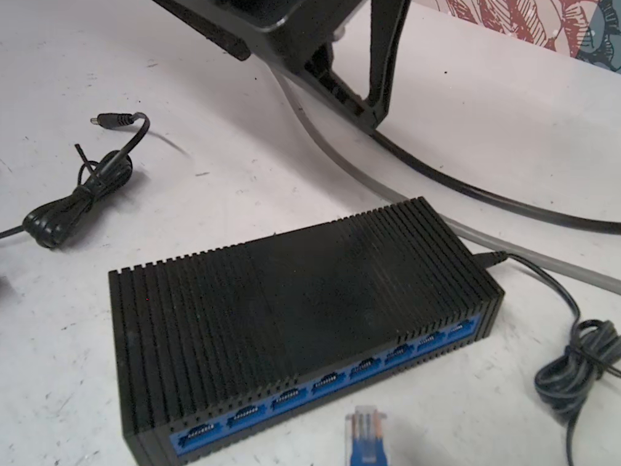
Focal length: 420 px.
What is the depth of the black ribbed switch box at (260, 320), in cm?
15.9
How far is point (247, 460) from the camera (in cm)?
14.1
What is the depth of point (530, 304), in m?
0.204
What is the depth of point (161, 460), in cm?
13.0
